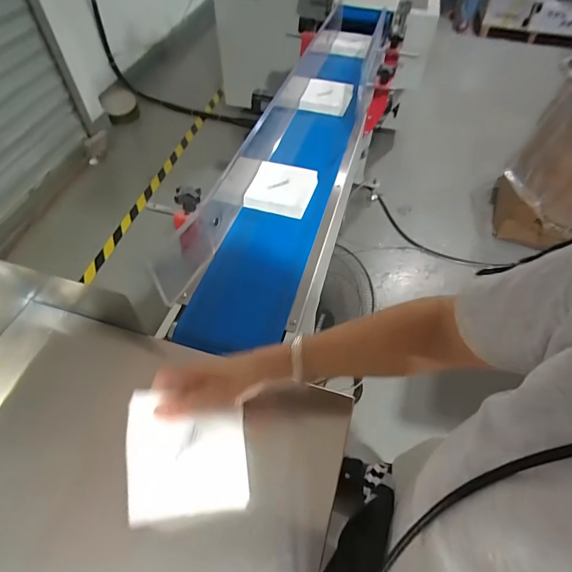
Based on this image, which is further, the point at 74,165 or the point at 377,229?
the point at 74,165

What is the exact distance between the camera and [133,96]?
2.501 metres

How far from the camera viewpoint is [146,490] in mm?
372

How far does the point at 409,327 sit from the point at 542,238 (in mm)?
1826

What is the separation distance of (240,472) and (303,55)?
116.8 cm

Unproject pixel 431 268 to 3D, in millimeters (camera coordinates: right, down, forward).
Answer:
(689, -83, 1750)

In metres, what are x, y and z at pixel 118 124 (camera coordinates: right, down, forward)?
(-1.051, -1.019, 2.336)

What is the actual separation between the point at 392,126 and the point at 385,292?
1.169 m

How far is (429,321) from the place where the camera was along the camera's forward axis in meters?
0.392

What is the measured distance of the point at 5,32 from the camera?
61.77 inches

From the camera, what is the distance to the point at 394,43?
1018 mm

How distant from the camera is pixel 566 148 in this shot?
1380 mm

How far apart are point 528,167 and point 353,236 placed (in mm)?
762

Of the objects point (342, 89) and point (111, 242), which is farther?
point (111, 242)

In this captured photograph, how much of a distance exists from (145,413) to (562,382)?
359mm

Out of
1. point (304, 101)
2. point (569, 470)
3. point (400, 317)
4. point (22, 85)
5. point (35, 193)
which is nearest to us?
point (569, 470)

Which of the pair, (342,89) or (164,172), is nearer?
(342,89)

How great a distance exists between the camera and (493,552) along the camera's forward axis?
0.189 metres

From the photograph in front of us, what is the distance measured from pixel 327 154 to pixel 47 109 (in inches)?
64.63

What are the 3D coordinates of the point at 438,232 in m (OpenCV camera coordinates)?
(0.795, -0.276, 1.924)

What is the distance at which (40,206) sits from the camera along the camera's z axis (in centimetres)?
204.9

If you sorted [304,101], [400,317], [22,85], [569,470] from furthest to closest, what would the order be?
[22,85], [304,101], [400,317], [569,470]

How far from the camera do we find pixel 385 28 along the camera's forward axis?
121.2 centimetres
